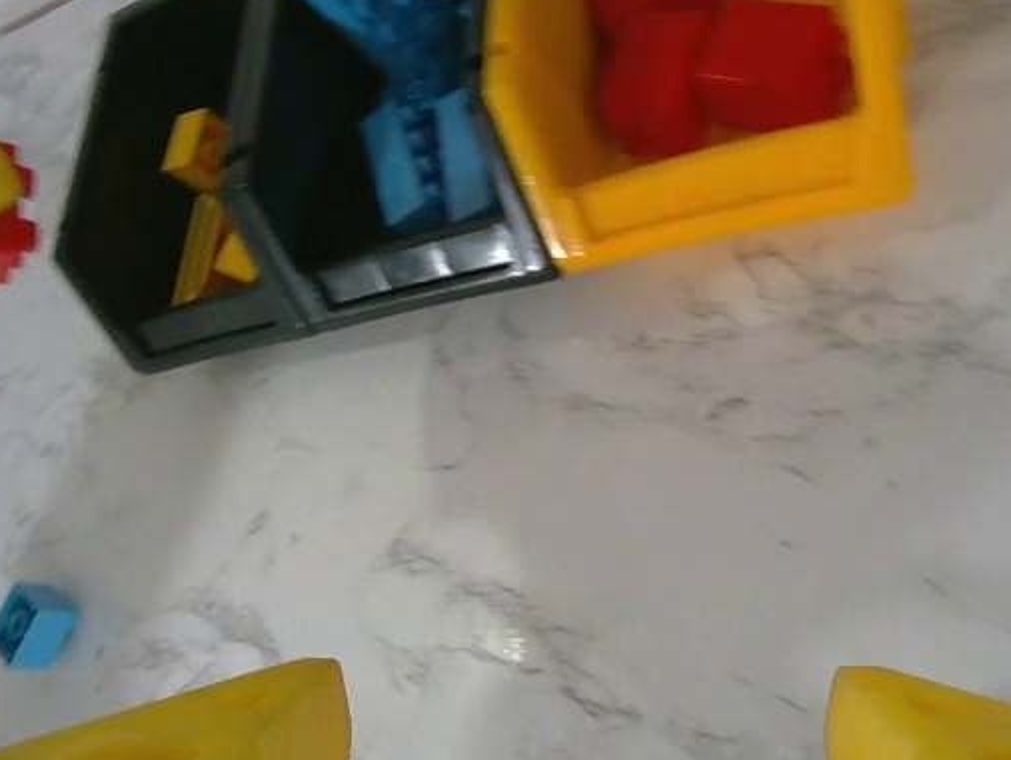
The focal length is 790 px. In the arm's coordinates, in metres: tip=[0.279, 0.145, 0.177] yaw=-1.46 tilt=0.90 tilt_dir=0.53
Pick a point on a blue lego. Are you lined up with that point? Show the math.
Blue lego: at (34, 623)
Going straight down, the gripper lands at: (848, 702)
Error right in the picture ≈ -0.375 m
Error up in the picture ≈ 0.035 m
Picture right, in the arm's axes = (cos(yaw), sin(yaw)) = (cos(-1.46), sin(-1.46)) = (0.111, -0.994)
Picture up, in the arm's axes = (-sin(yaw), cos(yaw)) = (0.994, 0.111)
Move = error right * picture right + error up * picture up = -0.375 * (0.111, -0.994) + 0.035 * (0.994, 0.111) = (-0.007, 0.377) m
Target = tip + move = (0.279, 0.145) + (-0.007, 0.377) = (0.272, 0.522) m
Distance to move = sqrt((-0.007)^2 + 0.377^2) = 0.377 m
Lined up (within 0.02 m)? 0.377 >= 0.02, so no
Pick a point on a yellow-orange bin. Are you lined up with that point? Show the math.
Yellow-orange bin: at (604, 205)
Going straight down, the gripper lands at: (848, 702)
Error right in the picture ≈ -0.052 m
Error up in the picture ≈ 0.157 m
Picture right, in the arm's axes = (cos(yaw), sin(yaw)) = (cos(-1.46), sin(-1.46)) = (0.111, -0.994)
Picture up, in the arm's axes = (-sin(yaw), cos(yaw)) = (0.994, 0.111)
Move = error right * picture right + error up * picture up = -0.052 * (0.111, -0.994) + 0.157 * (0.994, 0.111) = (0.150, 0.069) m
Target = tip + move = (0.279, 0.145) + (0.150, 0.069) = (0.429, 0.214) m
Distance to move = sqrt(0.150^2 + 0.069^2) = 0.165 m
Lined up (within 0.02 m)? 0.165 >= 0.02, so no
